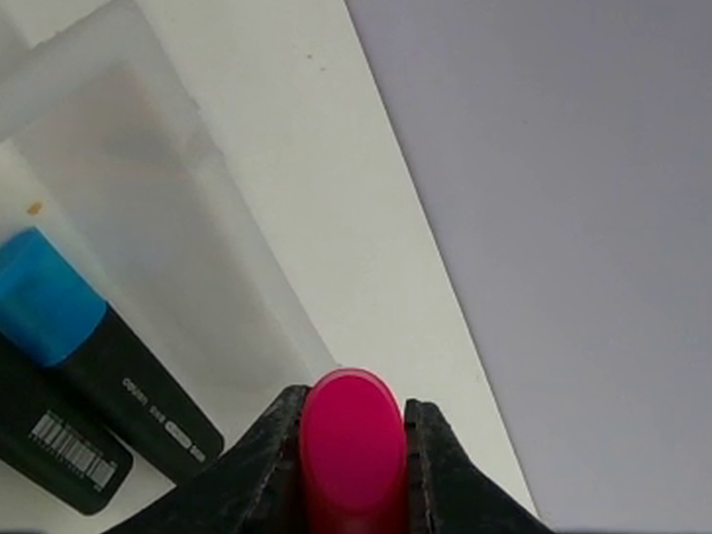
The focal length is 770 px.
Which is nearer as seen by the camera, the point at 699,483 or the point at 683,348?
the point at 683,348

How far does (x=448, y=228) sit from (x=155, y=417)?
0.17 m

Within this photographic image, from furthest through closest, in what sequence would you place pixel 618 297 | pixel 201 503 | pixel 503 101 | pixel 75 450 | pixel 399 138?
pixel 399 138 → pixel 618 297 → pixel 503 101 → pixel 75 450 → pixel 201 503

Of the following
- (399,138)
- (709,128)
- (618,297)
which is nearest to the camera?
(709,128)

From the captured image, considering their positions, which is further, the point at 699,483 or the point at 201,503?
the point at 699,483

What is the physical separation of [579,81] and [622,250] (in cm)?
7.5

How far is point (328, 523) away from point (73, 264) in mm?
164

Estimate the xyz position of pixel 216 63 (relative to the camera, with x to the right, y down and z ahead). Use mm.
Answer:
(-49, -71, 281)

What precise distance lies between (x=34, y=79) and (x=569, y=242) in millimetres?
233

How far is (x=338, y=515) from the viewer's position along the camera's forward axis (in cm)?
10.3

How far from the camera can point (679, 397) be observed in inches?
13.54

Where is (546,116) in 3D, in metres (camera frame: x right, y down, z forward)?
(0.073, -0.057, 0.297)

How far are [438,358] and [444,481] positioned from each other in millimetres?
301

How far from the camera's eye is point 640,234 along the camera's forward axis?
30.3 centimetres

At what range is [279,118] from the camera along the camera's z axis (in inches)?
11.96

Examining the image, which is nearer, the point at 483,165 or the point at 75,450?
the point at 75,450

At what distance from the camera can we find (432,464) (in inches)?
4.02

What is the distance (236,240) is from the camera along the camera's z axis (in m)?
0.20

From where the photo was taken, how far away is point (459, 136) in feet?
1.08

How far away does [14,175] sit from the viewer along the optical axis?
227 mm

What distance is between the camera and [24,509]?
23.5 cm

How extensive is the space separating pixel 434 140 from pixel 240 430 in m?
0.15

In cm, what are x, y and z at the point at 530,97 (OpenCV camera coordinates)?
(6.7, -6.4, 29.5)
